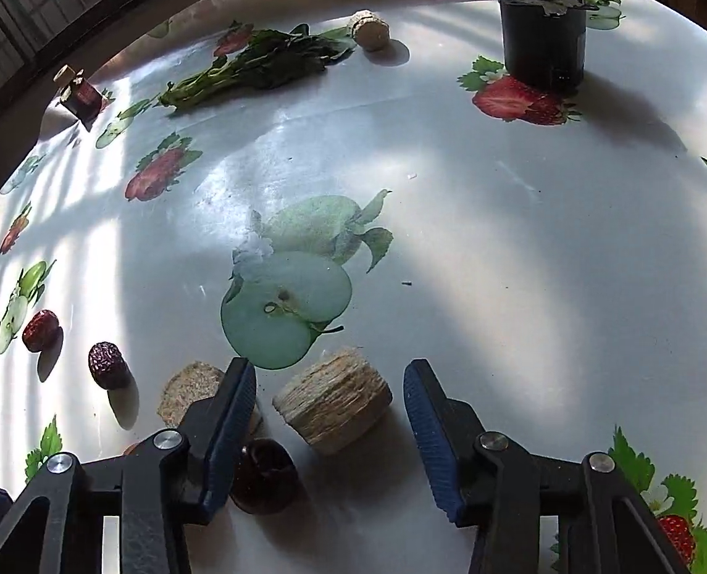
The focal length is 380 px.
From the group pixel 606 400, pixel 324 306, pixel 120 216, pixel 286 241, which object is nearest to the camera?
pixel 606 400

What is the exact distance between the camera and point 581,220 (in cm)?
14.2

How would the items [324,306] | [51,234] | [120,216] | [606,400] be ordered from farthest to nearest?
1. [51,234]
2. [120,216]
3. [324,306]
4. [606,400]

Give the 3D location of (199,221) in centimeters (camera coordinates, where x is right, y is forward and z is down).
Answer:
(-8.9, 20.5, -3.8)

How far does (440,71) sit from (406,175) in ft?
0.365

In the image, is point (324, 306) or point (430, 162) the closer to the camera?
point (324, 306)

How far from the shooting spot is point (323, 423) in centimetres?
10.5

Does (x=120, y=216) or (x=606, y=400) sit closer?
(x=606, y=400)

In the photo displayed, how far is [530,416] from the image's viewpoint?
0.111m

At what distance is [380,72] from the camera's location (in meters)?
0.246

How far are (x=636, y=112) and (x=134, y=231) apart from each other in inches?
13.15

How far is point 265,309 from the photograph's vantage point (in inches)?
6.32

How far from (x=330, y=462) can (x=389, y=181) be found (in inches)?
5.15

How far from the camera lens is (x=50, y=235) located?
0.268 m

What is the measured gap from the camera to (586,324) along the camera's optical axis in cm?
12.0

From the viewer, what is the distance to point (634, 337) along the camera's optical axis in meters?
0.111

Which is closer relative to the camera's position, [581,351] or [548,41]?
[581,351]

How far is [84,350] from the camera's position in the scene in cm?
17.8

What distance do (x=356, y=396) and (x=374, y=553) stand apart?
0.180ft

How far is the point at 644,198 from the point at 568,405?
0.108 m

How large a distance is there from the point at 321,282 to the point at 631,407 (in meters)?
0.133

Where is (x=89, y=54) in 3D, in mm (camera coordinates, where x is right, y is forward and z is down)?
(-927, 910, -825)

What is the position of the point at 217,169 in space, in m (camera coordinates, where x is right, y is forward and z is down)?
(-0.090, 0.231, -0.078)
